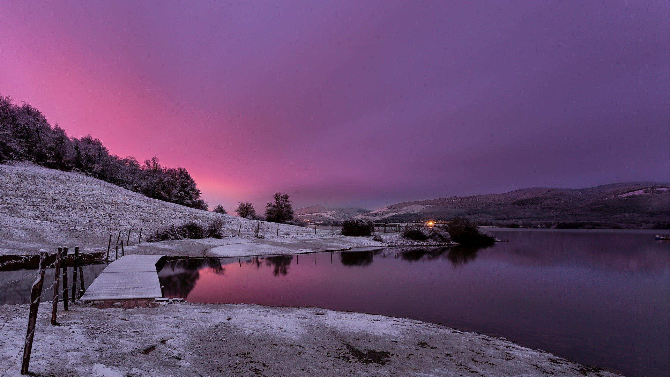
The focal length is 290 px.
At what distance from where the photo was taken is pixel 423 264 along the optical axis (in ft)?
75.2

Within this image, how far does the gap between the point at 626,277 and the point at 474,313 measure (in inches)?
678

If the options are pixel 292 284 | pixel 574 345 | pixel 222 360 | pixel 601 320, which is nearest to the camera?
pixel 222 360

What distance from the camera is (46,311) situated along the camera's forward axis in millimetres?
6645

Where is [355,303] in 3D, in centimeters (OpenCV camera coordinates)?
(83, 461, 1151)

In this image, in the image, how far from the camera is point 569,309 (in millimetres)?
11766

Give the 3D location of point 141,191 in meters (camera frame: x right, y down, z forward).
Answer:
(-35.97, 0.62, 53.31)

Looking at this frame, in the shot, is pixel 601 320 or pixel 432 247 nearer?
pixel 601 320

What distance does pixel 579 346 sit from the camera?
7.93 metres

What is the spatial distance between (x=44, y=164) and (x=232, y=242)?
3487 cm

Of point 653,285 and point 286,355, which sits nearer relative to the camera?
point 286,355

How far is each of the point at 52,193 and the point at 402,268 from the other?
37849mm

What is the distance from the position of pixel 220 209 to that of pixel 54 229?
136 feet

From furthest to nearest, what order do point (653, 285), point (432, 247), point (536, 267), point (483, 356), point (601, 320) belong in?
1. point (432, 247)
2. point (536, 267)
3. point (653, 285)
4. point (601, 320)
5. point (483, 356)

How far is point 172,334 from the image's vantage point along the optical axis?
574 centimetres

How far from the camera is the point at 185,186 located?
57469 mm

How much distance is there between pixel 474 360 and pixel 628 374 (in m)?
4.09

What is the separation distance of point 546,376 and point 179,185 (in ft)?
206

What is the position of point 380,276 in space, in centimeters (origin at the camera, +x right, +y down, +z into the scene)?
(274, 531, 1725)

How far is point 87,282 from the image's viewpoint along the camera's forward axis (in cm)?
1195

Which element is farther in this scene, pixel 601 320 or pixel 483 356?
pixel 601 320

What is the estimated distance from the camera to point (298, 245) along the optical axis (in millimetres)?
30344

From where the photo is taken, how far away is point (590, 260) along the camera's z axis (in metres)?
27.6
